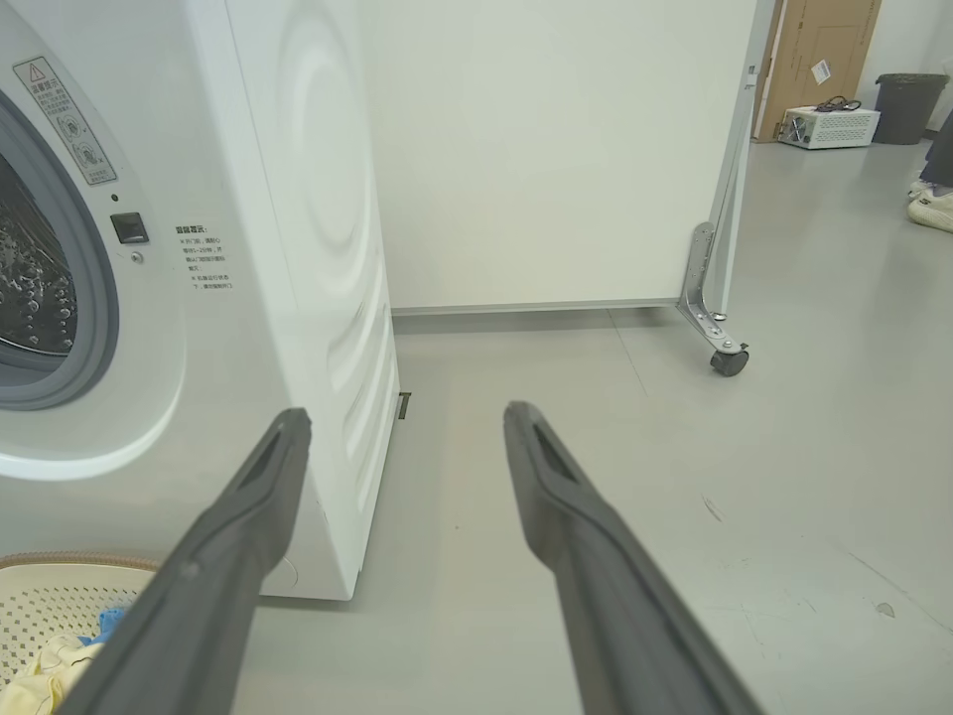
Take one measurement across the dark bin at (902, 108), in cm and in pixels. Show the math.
Physical size ≈ 26.5 cm
Edges: (875, 107), (933, 110)
Size in the image = √((933 - 875)² + (110 - 107)²) = 58 px
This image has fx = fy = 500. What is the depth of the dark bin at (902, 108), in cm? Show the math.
Distance from the camera = focal length · physical size / size in the image = 500 · 26.5 / 58 = 228.4 cm
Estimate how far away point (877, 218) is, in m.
1.469
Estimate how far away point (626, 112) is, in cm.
84.0
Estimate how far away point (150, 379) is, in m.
0.432
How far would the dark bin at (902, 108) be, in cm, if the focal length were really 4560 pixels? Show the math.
Distance from the camera = focal length · physical size / size in the image = 4560 · 26.5 / 58 = 2083.4 cm
